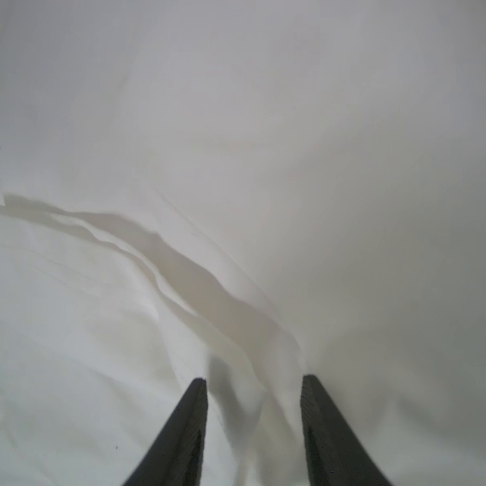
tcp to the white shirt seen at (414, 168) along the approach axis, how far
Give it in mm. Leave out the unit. 34
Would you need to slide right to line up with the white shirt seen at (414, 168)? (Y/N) Y.
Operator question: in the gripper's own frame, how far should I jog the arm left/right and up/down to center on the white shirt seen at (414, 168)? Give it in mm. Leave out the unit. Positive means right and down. [56, -66]
